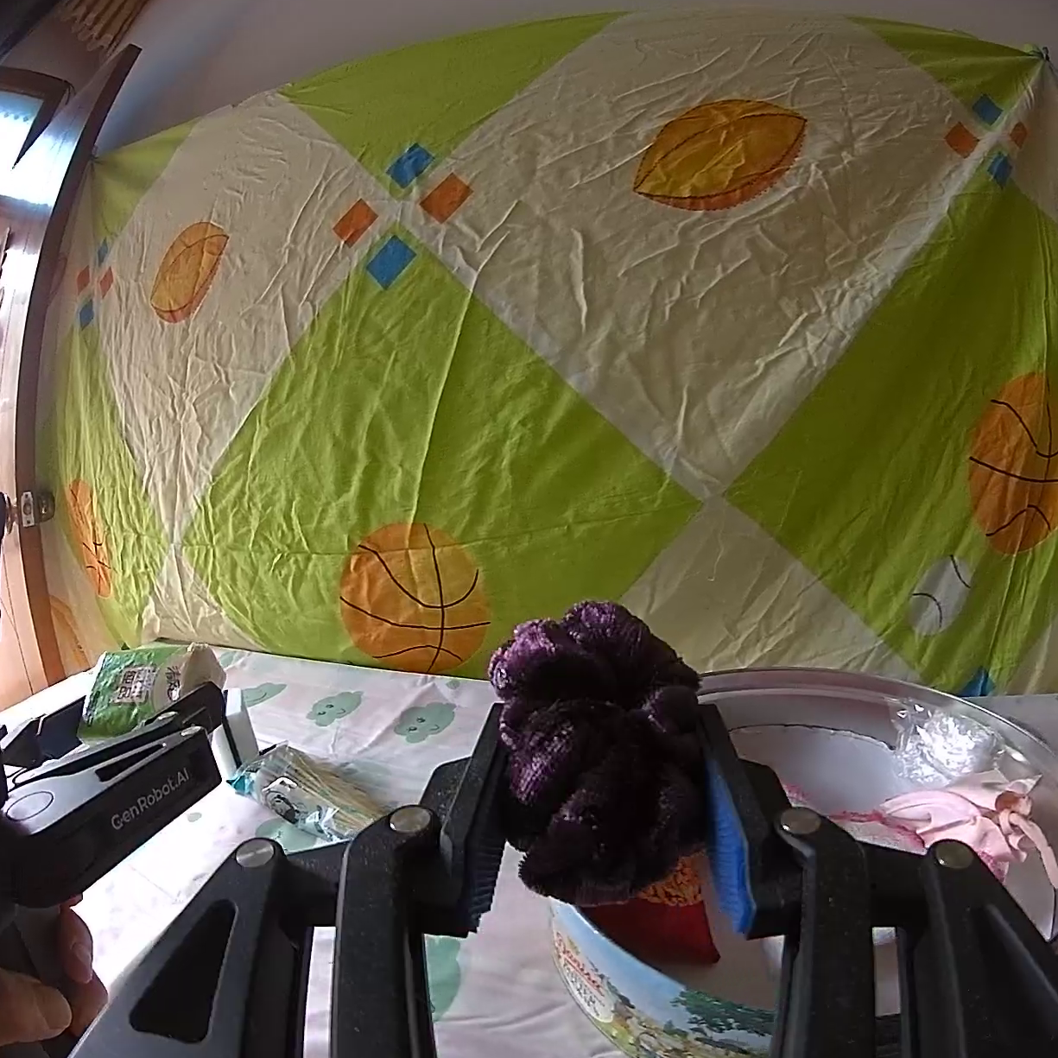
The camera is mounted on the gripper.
If a tracker's offset is estimated x minus true x (rightward positive), and it put the estimate on the purple scrunchie when the truth was the small packet at column 284, row 780, is the offset negative or positive?

Positive

If the purple scrunchie and the small packet at column 284, row 780 were packed in a box in reverse order from how the photo shows them, which side would the small packet at column 284, row 780 be on, right or left?

Right

